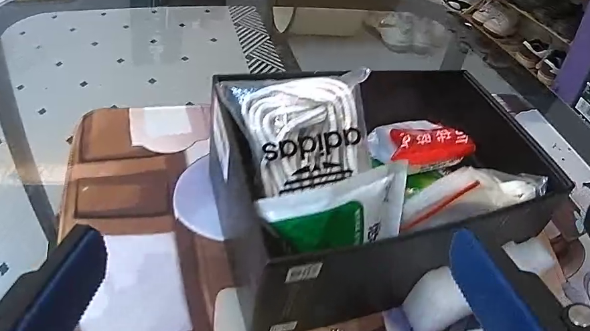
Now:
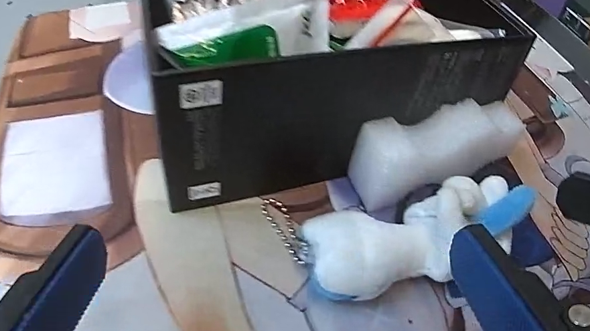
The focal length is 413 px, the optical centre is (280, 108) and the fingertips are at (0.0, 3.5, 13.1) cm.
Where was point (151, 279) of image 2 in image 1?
out of view
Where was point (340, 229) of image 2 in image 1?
out of view
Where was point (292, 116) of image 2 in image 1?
[371, 277]
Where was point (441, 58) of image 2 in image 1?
[496, 221]
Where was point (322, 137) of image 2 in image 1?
[388, 285]
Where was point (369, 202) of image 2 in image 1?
out of view
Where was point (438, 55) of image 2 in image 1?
[495, 219]
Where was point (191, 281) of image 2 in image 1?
out of view
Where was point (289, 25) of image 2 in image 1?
[373, 197]
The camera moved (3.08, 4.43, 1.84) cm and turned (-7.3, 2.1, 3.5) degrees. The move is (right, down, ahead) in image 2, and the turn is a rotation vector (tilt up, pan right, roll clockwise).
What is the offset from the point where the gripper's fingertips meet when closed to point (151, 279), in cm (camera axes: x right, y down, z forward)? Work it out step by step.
Same point in image 1: out of view, so can't triangulate
Estimated depth ~ 14.3 cm
Right of the camera ~ -5.0 cm
Down from the camera ~ 6.6 cm
From the fingertips = (right, down, depth) - fingertips = (-5.0, 6.6, 14.3) - (0.0, 3.5, 13.1) = (-5.0, 3.1, 1.2) cm
Would the fingertips close on that exact spot? no
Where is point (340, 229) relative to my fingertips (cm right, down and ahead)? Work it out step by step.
Same point in image 1: out of view, so can't triangulate
Estimated depth ~ 14.2 cm
Right of the camera ~ 2.2 cm
Down from the camera ~ 4.3 cm
From the fingertips = (right, down, depth) - fingertips = (2.2, 4.3, 14.2) - (0.0, 3.5, 13.1) = (2.2, 0.8, 1.1) cm
Would the fingertips close on that exact spot? maybe
